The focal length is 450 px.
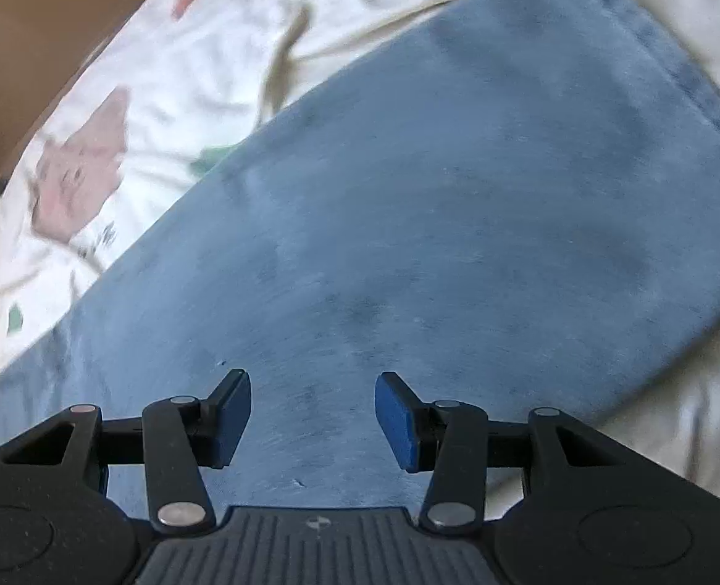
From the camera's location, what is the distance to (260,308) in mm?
255

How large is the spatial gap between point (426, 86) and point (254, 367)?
0.591 ft

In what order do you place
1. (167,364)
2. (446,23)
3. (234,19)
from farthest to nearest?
(234,19) > (167,364) > (446,23)

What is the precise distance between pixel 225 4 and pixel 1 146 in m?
0.59

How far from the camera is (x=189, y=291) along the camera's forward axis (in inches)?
11.03

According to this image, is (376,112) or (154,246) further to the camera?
(154,246)

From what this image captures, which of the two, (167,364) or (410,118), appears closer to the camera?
(410,118)

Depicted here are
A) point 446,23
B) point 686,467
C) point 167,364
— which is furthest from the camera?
point 167,364

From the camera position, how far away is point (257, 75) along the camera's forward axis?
12.56 inches

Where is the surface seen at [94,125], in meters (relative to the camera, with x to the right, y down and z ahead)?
(-0.305, -0.193, 0.444)

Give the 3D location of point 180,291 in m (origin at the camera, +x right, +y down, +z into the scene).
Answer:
(-0.116, 0.000, 0.284)

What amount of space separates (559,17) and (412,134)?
10.8 centimetres

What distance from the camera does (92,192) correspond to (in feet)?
1.33

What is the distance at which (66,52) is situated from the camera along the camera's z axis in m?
0.54

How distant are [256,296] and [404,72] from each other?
0.15 m

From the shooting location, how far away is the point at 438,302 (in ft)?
0.70

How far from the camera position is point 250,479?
238 millimetres

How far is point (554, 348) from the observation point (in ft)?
0.61

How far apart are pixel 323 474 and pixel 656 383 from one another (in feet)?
0.54

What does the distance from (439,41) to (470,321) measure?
0.499 ft

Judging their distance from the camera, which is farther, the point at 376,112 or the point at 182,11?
the point at 182,11

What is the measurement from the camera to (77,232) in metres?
0.40

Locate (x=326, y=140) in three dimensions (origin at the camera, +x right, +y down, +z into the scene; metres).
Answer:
(-0.018, -0.086, 0.251)
